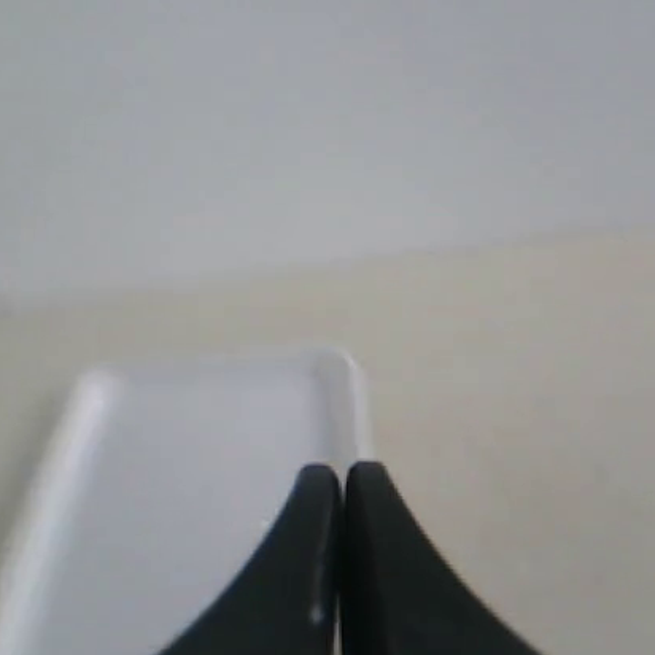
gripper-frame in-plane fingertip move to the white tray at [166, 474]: left 11 centimetres; down 19 centimetres
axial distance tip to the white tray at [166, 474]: 32 centimetres
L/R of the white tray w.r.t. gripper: left
